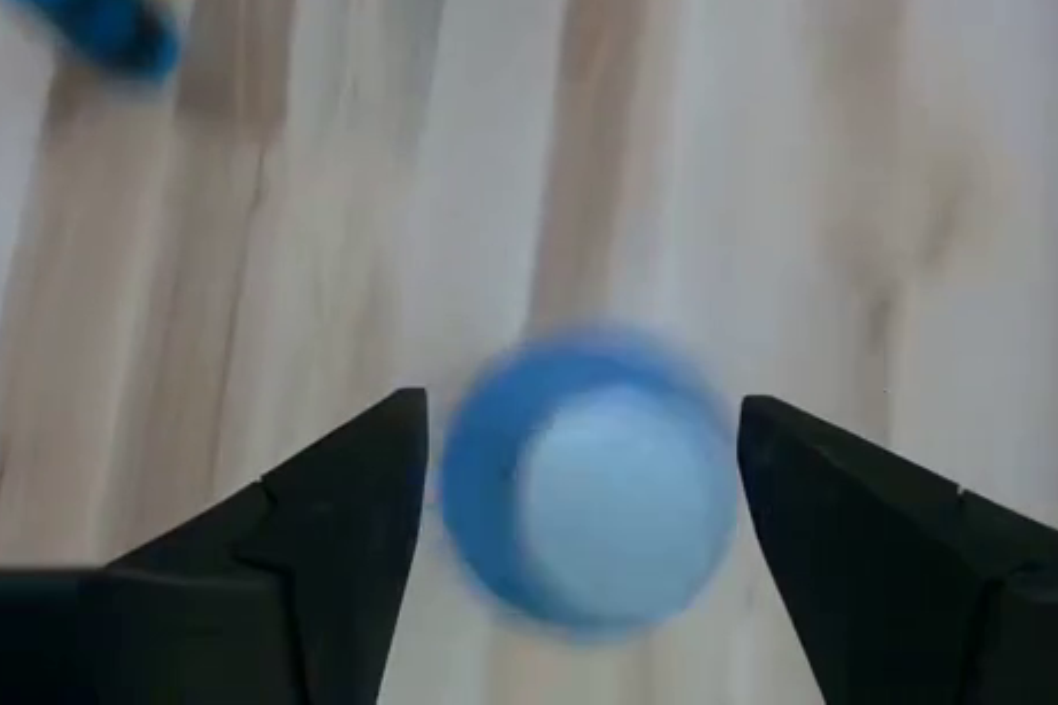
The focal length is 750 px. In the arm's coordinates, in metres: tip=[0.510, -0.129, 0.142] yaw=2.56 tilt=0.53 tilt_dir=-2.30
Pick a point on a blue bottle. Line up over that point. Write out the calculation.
Blue bottle: at (584, 478)
Where the gripper would land: (588, 421)
Error right in the picture ~ -0.003 m
Error up in the picture ~ -0.007 m
Picture right, in the arm's axes = (cos(yaw), sin(yaw)) = (cos(2.56), sin(2.56)) = (-0.836, 0.549)
Picture up, in the arm's axes = (-sin(yaw), cos(yaw)) = (-0.549, -0.836)
Move = error right * picture right + error up * picture up = -0.003 * (-0.836, 0.549) + (-0.007) * (-0.549, -0.836) = (0.006, 0.004) m
New position = tip + move = (0.510, -0.129) + (0.006, 0.004) = (0.516, -0.125) m
Distance to move = sqrt(0.006**2 + 0.004**2) = 0.007 m
Lined up to begin with (within 0.02 m)? 0.007 < 0.02, so yes
